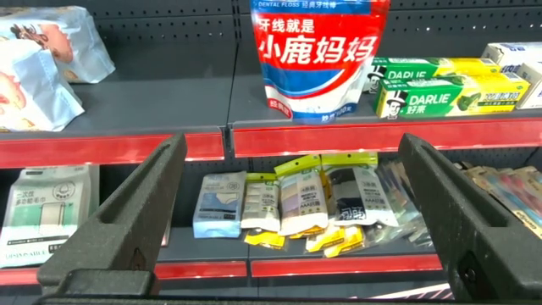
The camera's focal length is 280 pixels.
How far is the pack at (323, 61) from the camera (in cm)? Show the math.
Actual size ≈ 13.1 cm
Endpoints: (260, 61), (370, 61)
Apparent size = 370 - 260 = 110 px
Depth = focal length * actual size / apparent size = 280 * 13.1 / 110 = 33.3 cm
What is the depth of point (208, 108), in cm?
41.2
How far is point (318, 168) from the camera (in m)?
0.780
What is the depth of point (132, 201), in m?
0.087
